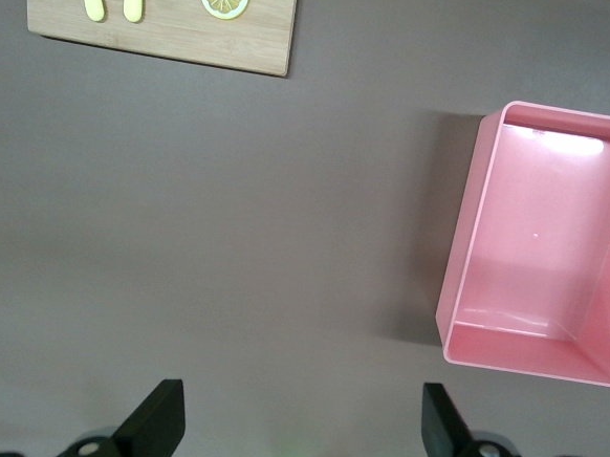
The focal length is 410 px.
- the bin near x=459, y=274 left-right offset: 17.0 centimeters to the right
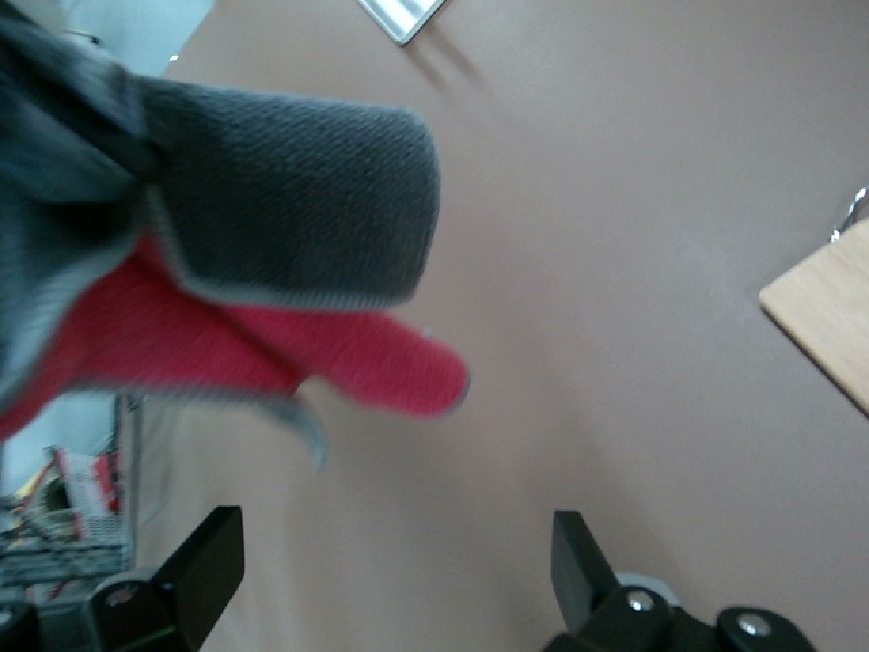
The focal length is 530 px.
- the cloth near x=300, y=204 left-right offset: 2.4 centimeters to the left
